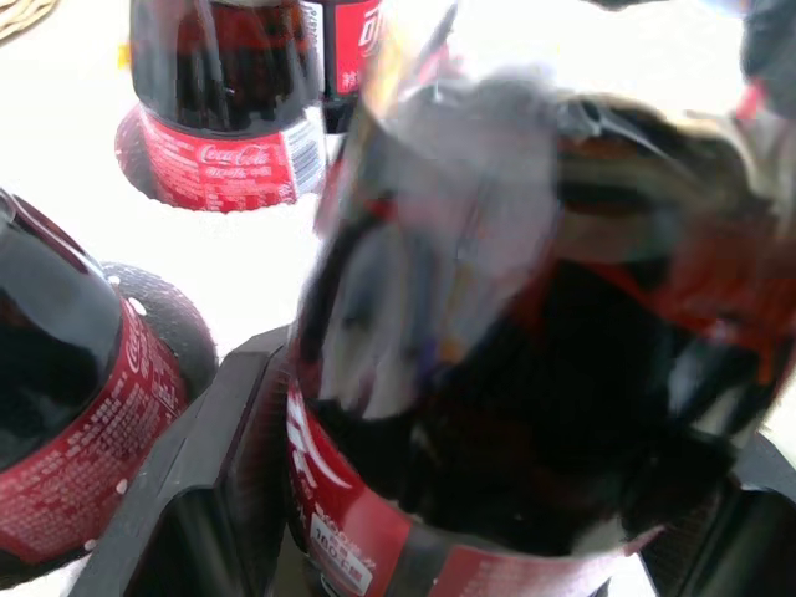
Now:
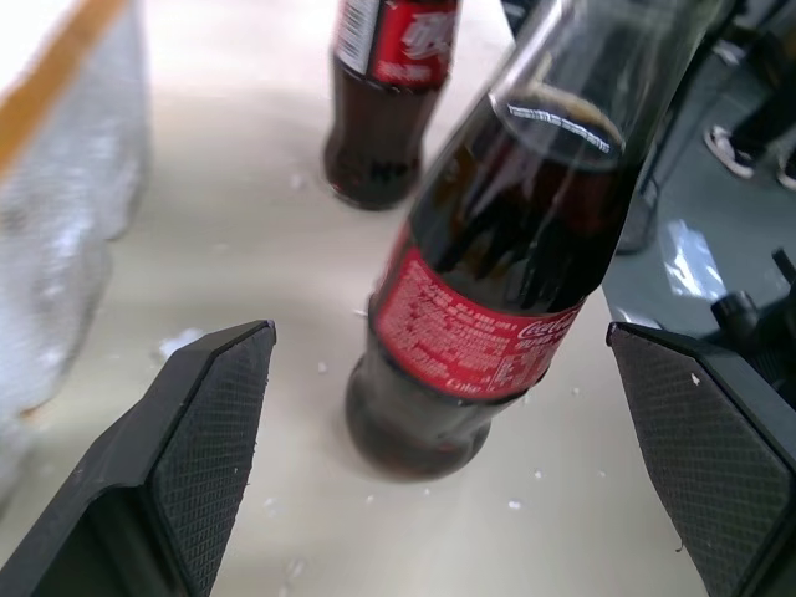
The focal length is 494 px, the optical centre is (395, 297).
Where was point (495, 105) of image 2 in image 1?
moved
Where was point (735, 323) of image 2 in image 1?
out of view
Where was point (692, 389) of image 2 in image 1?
on the gripper
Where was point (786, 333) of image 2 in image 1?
out of view
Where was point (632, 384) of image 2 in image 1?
on the gripper
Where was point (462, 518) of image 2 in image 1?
out of view
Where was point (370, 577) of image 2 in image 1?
out of view
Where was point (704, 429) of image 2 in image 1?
on the gripper
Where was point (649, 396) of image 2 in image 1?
on the gripper
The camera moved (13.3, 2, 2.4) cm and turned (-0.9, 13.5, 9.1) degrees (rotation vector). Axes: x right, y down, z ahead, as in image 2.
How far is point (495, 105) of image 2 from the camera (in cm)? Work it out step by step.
In image 1: it moved, so can't triangulate
Depth ≈ 9.4 cm
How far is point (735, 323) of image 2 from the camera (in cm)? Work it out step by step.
In image 1: out of view, so can't triangulate
Depth ≈ 51.2 cm
